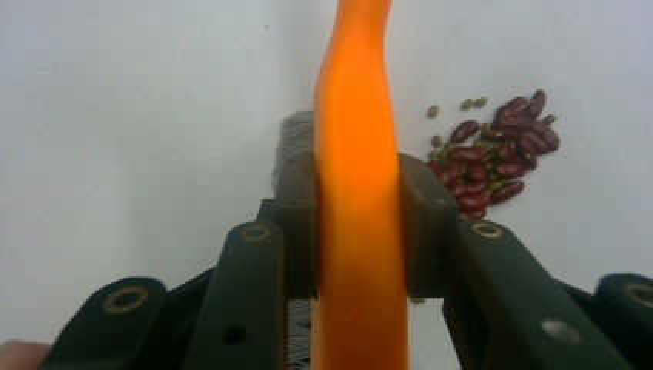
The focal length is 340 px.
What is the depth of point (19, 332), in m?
0.14
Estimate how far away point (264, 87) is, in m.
0.17
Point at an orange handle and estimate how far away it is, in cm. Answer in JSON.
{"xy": [359, 309], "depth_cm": 8.1}
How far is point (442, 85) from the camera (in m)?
0.17
